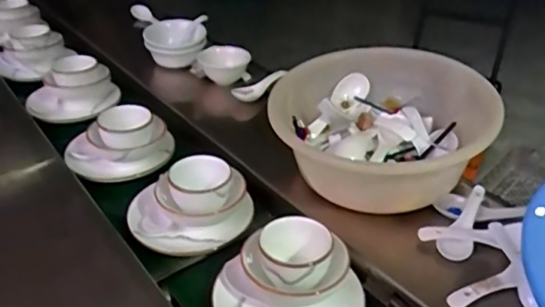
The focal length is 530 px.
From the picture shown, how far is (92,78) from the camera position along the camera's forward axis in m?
0.925

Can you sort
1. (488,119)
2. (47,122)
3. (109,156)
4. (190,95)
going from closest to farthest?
(488,119) < (109,156) < (47,122) < (190,95)

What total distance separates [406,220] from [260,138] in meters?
0.345

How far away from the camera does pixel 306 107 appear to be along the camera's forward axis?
0.711 metres

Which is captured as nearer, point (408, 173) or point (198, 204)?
point (408, 173)

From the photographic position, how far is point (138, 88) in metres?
0.973

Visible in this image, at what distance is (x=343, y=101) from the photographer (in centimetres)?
74.3

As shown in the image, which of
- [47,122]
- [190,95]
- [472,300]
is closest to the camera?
[472,300]

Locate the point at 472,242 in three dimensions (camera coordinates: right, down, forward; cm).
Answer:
(21.6, 9.6, 57.4)

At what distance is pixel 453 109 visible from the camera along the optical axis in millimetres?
685

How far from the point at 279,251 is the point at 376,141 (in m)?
0.206

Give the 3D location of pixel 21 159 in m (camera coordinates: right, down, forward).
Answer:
(-0.725, 0.016, 1.535)

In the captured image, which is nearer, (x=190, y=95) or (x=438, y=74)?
(x=438, y=74)

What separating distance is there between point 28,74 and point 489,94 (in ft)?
2.796

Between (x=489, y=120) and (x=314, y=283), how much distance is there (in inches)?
10.61

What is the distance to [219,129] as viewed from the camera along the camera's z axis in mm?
923

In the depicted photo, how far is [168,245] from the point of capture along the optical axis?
634mm

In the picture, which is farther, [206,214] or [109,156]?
[109,156]

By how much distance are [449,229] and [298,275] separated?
18.8 cm

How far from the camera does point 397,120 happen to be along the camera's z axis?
705mm

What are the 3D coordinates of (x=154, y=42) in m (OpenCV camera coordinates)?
(-0.221, -0.208, 0.996)

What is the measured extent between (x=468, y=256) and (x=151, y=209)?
1.220 feet

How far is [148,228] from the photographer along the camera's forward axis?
64.4cm
